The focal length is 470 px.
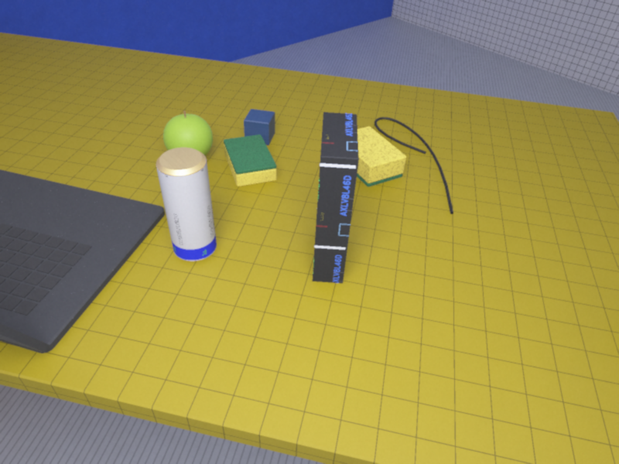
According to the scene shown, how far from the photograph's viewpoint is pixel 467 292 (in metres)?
0.562

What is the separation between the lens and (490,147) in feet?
2.676

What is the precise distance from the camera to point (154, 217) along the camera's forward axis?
2.041 feet

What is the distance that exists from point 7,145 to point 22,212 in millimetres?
210

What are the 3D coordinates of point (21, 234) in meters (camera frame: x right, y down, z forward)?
(-0.357, 0.003, 0.588)

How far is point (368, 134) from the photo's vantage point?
0.754 meters

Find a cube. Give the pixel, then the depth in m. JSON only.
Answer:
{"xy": [260, 124], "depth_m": 0.767}

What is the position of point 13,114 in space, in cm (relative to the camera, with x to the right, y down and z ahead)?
(-51.9, -20.6, 83.2)

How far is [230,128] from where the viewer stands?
32.55 inches

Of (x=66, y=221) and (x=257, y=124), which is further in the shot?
(x=257, y=124)

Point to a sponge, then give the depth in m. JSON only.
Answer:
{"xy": [250, 160], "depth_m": 0.704}

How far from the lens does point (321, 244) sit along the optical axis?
524 mm

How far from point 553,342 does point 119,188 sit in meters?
0.595

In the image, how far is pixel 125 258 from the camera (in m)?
0.572

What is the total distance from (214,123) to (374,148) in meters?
0.298

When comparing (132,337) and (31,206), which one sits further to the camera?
(31,206)

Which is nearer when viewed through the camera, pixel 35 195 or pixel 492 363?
pixel 492 363

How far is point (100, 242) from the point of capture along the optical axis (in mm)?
583

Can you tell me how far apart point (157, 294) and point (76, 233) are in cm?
14.6
